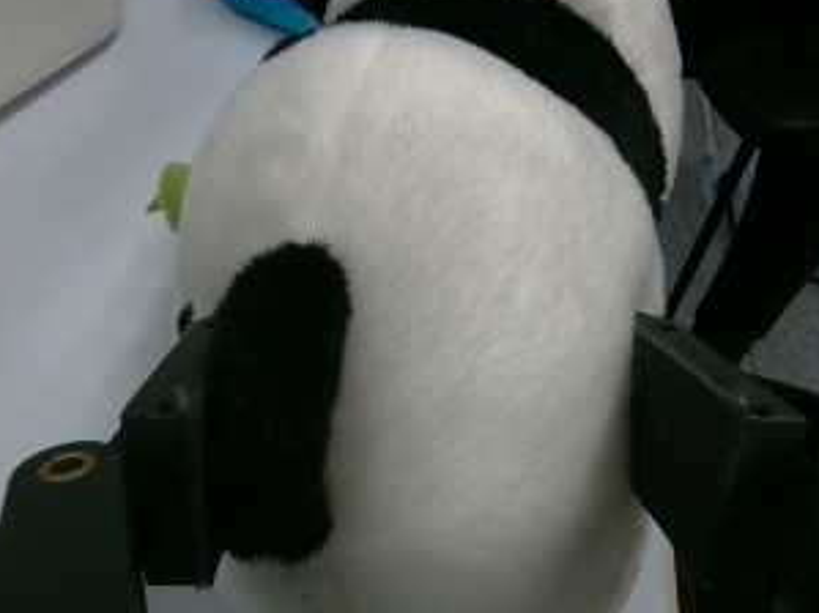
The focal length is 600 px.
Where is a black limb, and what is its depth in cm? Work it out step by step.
Position in the image: (269, 392)
Endpoints: (260, 558), (286, 244)
Span in the image = sqrt((286 - 260)^2 + (558 - 244)^2) = 315 px
True span ≈ 4.3 cm
Depth = focal length * true span / span in the image = 600 * 4.3 / 315 = 8.2 cm
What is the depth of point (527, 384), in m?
0.078
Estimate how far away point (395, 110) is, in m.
0.103
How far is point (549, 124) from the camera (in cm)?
10.6
